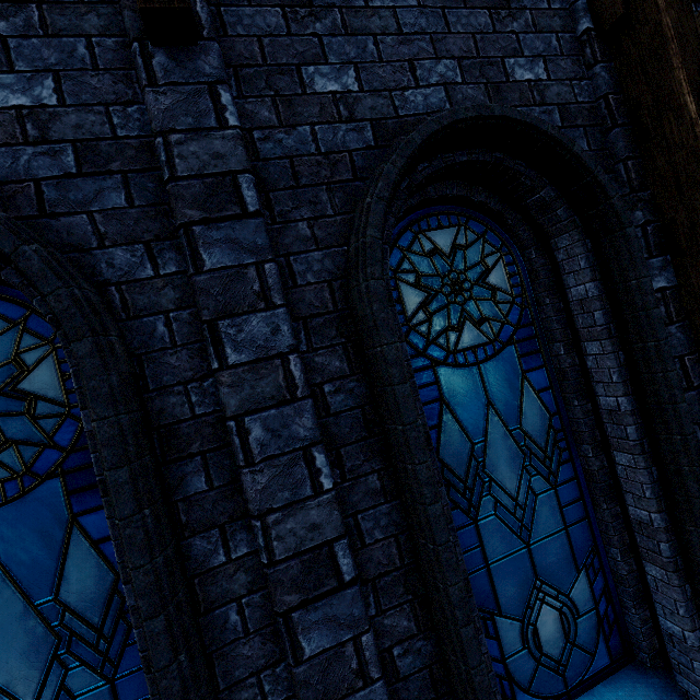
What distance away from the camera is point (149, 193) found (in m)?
1.76

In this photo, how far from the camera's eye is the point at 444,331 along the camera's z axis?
254cm

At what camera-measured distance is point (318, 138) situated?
79.1 inches

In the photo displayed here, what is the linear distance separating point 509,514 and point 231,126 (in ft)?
9.97

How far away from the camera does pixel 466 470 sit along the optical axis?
2486mm

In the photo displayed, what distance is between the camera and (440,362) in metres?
2.51

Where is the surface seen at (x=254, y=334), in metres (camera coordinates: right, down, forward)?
(-0.48, -0.08, 1.76)

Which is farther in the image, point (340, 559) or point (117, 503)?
point (340, 559)

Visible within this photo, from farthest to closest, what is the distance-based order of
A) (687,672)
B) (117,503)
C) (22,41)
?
(687,672)
(22,41)
(117,503)

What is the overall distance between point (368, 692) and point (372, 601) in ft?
1.29

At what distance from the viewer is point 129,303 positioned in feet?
5.56

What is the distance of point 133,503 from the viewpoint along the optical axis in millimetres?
1387

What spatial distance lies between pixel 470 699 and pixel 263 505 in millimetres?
1381

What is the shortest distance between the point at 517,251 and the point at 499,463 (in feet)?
5.38

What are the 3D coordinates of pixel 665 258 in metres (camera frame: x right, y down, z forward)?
(2.26, -0.65, 2.51)

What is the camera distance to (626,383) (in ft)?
7.62

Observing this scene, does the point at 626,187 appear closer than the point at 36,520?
No

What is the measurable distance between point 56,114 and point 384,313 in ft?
6.08

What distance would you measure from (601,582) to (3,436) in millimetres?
4062

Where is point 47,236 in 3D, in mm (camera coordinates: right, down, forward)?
(-1413, -529, 1636)

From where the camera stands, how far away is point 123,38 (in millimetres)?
1797

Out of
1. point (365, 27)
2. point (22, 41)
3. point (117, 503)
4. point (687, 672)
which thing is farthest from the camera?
point (687, 672)

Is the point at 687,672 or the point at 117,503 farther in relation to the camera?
the point at 687,672
